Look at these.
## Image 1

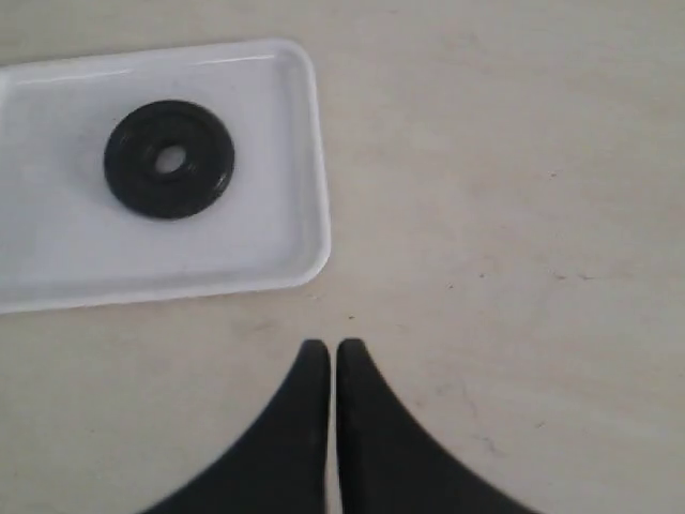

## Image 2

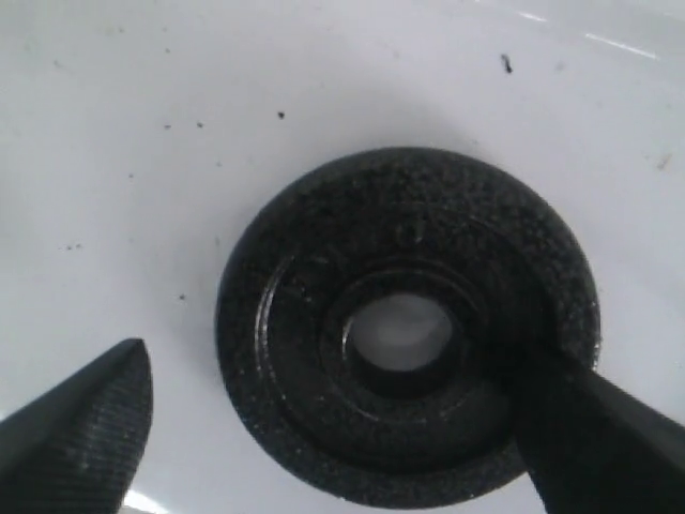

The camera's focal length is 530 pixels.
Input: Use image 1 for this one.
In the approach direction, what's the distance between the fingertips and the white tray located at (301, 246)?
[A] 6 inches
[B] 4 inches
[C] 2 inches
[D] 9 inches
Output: [D]
